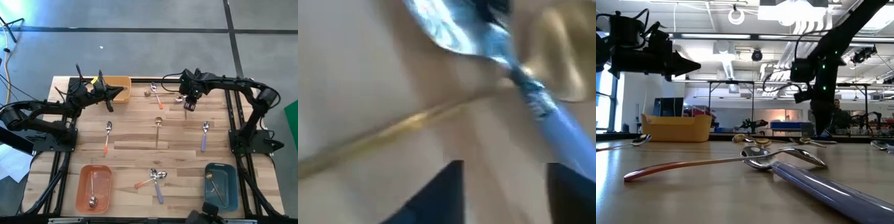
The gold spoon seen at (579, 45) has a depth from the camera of 13.1 centimetres.
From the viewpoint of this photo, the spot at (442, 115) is 13.8 centimetres away.
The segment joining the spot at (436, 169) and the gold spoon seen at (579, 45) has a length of 7.8 centimetres.
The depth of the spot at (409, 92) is 13.6 centimetres.
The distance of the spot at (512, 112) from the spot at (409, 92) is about 4.4 centimetres.
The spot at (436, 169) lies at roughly 14.2 centimetres from the camera.
